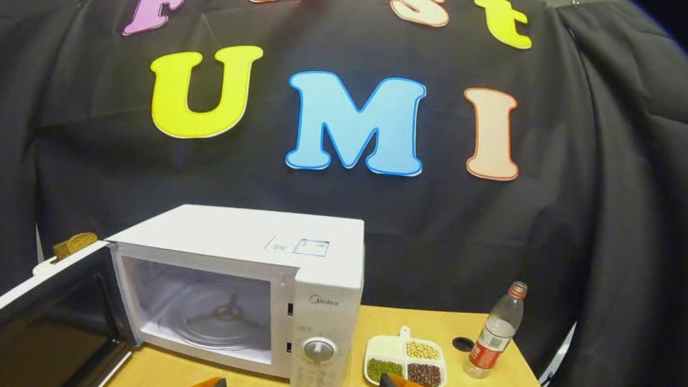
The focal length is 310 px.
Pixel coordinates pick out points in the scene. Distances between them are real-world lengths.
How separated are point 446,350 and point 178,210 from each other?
2.204 ft

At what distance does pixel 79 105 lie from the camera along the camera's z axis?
658 millimetres

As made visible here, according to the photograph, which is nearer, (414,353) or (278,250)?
(278,250)

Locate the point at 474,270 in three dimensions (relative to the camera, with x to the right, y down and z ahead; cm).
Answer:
(35.7, 21.5, 74.2)

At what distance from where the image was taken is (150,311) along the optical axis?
441 millimetres

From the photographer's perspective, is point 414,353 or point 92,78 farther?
point 92,78

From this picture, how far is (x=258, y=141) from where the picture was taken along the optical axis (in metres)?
0.719

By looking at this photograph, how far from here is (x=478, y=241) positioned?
2.421ft

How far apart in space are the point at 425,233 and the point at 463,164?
0.735ft

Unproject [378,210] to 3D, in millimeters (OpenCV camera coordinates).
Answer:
(84, 45, 737)

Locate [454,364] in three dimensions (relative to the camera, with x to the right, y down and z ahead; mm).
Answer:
(228, 353, 469)

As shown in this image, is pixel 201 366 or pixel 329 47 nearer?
pixel 201 366

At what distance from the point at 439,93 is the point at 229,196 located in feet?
2.000

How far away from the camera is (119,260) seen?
0.383 meters

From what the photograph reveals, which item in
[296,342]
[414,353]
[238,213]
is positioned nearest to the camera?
[296,342]

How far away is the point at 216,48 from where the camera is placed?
69.3 cm

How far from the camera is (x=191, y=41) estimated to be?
681mm

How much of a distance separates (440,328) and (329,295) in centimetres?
42.2

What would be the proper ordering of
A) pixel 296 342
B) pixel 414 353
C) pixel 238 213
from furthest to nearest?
pixel 238 213 > pixel 414 353 > pixel 296 342

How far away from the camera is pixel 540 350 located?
74.3 centimetres

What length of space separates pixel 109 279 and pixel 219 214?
0.892 ft

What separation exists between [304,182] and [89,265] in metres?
0.513

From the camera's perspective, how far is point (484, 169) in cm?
73.1
